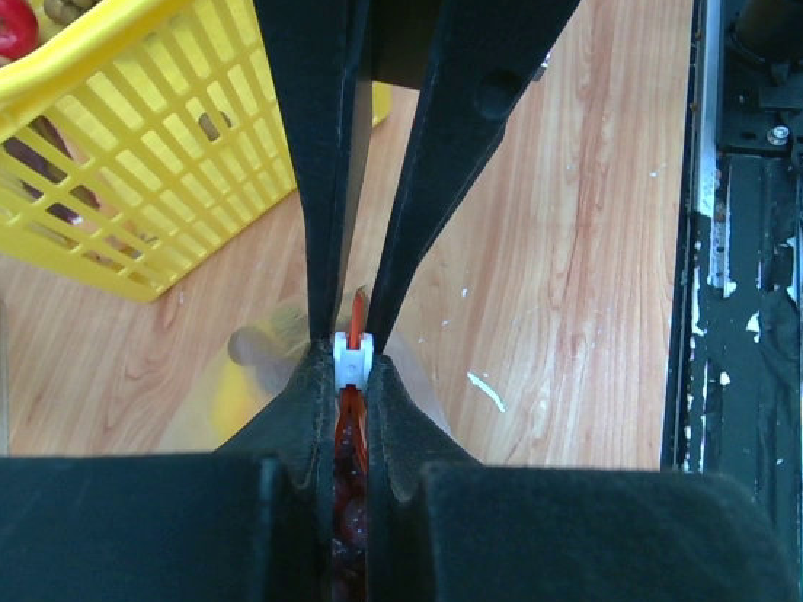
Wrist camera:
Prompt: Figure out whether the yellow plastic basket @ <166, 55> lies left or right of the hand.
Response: left

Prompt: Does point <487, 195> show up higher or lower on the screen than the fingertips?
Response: higher

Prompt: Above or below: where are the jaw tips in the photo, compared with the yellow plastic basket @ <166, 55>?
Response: below

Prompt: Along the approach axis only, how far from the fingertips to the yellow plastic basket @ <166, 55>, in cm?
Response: 17.4cm

